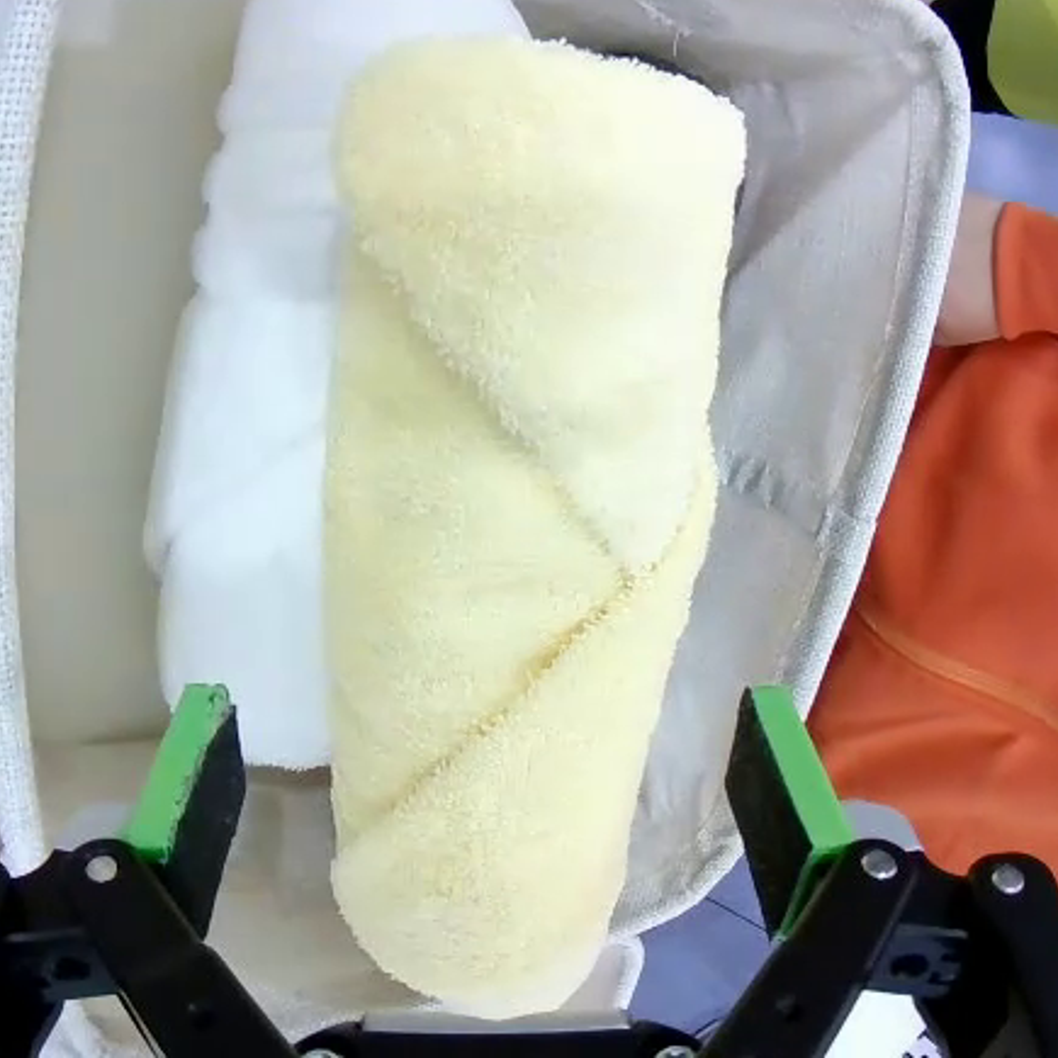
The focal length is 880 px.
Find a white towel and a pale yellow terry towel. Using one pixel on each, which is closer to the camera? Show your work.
White towel: at (234, 529), depth ≈ 21.4 cm
Pale yellow terry towel: at (541, 188), depth ≈ 13.4 cm
Compare the depths: 13.4 < 21.4
Closer to the camera: pale yellow terry towel
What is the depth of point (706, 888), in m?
0.270
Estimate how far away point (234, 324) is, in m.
0.204
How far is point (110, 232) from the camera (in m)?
0.226
